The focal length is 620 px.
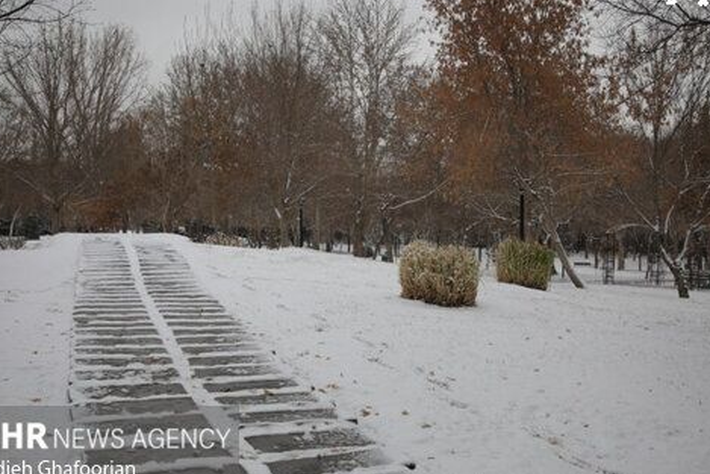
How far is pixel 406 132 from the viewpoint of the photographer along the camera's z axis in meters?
26.4

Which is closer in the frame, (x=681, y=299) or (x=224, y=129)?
(x=681, y=299)

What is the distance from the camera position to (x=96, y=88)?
3399 cm

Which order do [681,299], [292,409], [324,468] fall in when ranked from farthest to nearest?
[681,299] → [292,409] → [324,468]

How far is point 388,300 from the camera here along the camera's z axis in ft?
37.1

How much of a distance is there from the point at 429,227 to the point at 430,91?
19295 millimetres

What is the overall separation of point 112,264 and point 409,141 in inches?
594

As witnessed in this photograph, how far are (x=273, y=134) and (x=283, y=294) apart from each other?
46.0 ft

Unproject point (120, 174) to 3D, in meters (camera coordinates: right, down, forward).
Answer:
(-14.95, -3.93, 39.94)

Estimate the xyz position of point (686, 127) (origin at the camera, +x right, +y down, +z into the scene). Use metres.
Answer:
(11.07, -3.63, 20.42)

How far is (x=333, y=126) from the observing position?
2643 cm

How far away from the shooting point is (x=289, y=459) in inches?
173

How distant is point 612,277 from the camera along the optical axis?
2796 cm

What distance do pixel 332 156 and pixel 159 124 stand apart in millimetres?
19128

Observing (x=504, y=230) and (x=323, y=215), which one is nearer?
(x=504, y=230)

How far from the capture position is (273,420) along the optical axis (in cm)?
521

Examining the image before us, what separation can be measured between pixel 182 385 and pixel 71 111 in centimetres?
3153

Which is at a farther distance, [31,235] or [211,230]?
[211,230]

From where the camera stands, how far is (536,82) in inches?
688

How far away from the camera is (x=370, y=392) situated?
6.04 meters

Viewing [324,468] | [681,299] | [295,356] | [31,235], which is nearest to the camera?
[324,468]

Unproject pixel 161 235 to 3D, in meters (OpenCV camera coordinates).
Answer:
(-7.60, -0.05, 24.46)

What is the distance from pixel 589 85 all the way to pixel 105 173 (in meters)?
27.4
